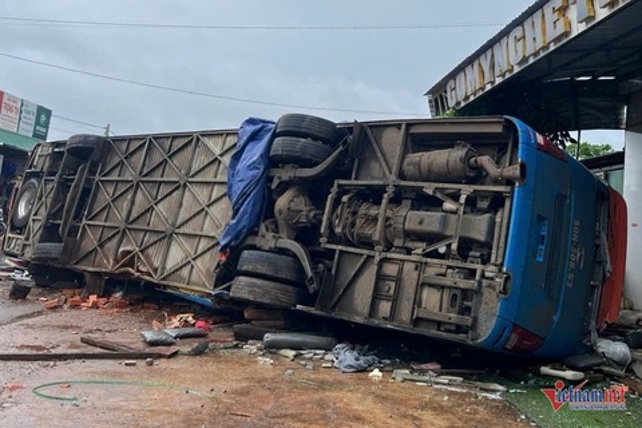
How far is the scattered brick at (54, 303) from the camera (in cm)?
782.8
